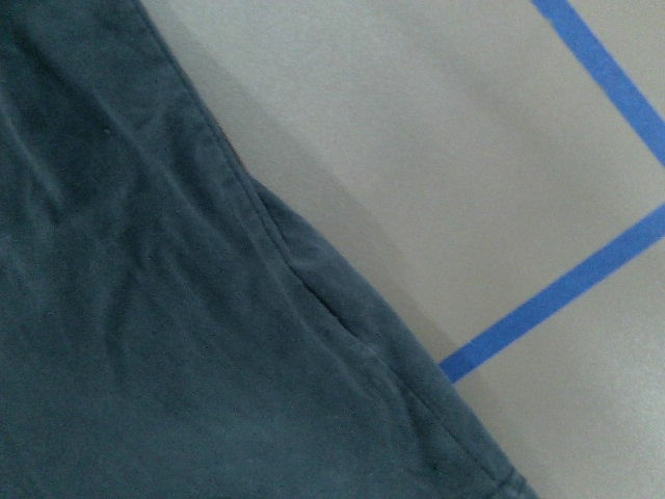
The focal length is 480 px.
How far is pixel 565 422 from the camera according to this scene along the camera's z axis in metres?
0.183

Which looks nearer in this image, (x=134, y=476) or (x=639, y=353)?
(x=639, y=353)

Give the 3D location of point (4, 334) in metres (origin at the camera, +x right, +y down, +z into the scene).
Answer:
(-0.140, 0.037, 0.204)

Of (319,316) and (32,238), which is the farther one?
(32,238)

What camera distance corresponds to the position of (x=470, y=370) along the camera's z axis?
0.187 m

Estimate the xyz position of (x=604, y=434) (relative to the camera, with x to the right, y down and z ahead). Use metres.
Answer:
(0.102, 0.070, 0.181)

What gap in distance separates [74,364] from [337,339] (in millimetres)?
114

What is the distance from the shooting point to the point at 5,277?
20.3cm

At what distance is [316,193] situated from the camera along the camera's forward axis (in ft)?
0.637

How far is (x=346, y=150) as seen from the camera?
0.630 feet

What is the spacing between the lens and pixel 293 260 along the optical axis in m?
0.184

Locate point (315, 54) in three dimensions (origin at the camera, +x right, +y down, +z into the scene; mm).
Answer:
(-7, -78, 193)

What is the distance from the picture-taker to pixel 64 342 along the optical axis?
20.3 centimetres

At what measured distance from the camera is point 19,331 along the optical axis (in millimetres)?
204

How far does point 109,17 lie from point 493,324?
0.198 meters

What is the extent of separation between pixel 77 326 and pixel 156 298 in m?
0.037

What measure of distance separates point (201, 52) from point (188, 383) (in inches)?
5.38

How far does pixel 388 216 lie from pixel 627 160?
0.090m

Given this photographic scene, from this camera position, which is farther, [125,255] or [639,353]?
[125,255]

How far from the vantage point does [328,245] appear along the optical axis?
18.6 cm

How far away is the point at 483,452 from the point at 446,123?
0.412 feet
